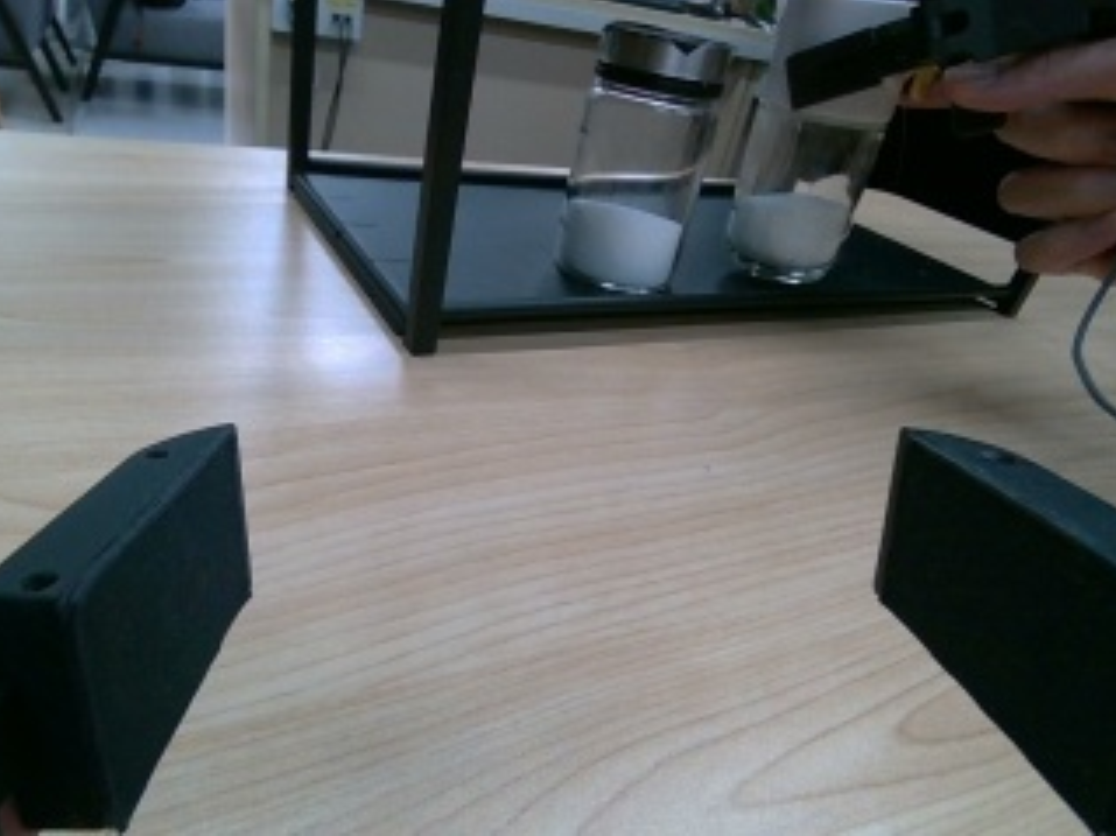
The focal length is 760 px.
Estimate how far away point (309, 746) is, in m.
0.143
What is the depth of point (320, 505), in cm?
20.3
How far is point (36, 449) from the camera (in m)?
0.202
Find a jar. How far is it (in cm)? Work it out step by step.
Position in the image: (634, 180)
Edges: (580, 146), (702, 175)
Size in the image = sqrt((702 - 580)^2 + (175 - 146)^2) = 125 px
True size ≈ 5.5 cm
Distance from the camera = focal length * true size / size in the image = 760 * 5.5 / 125 = 33.4 cm
